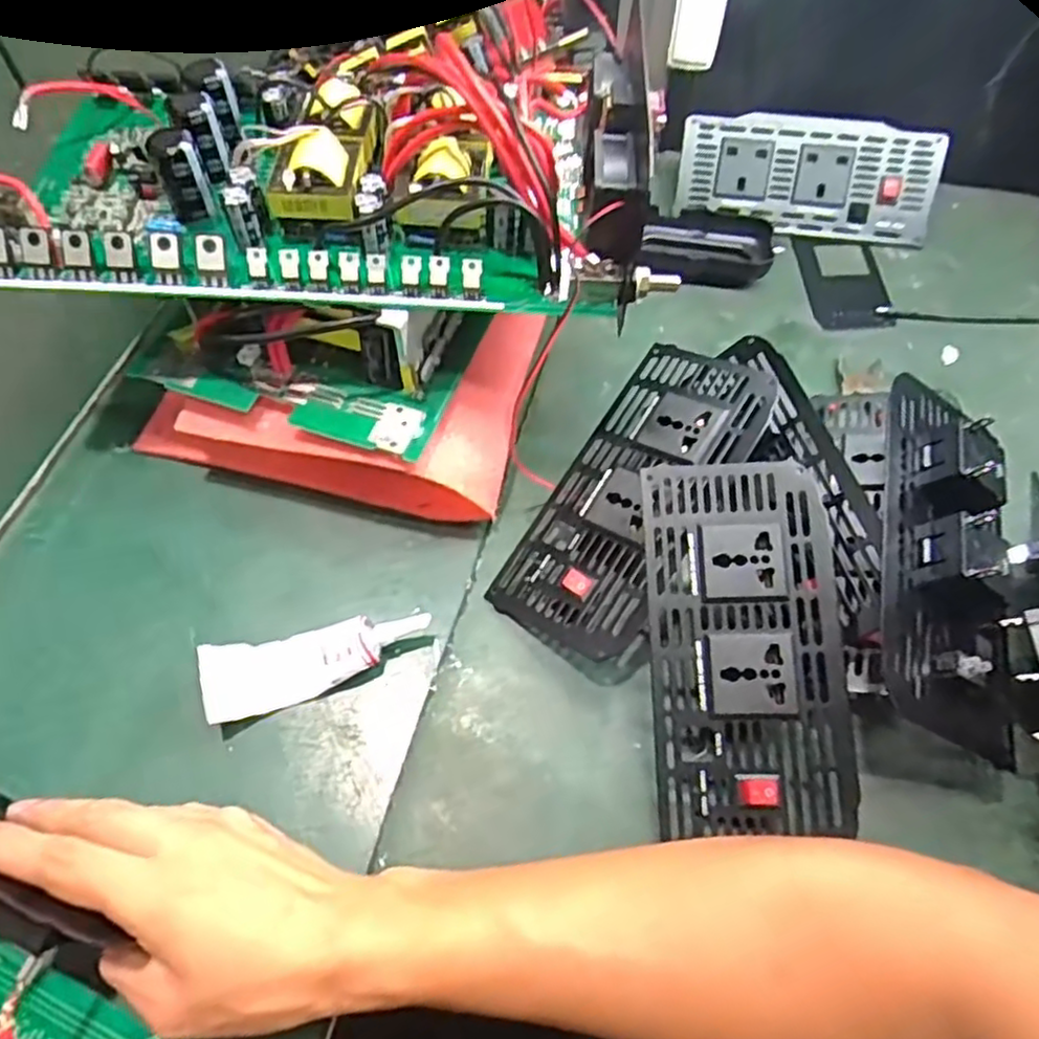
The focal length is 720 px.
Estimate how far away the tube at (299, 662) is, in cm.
38.5
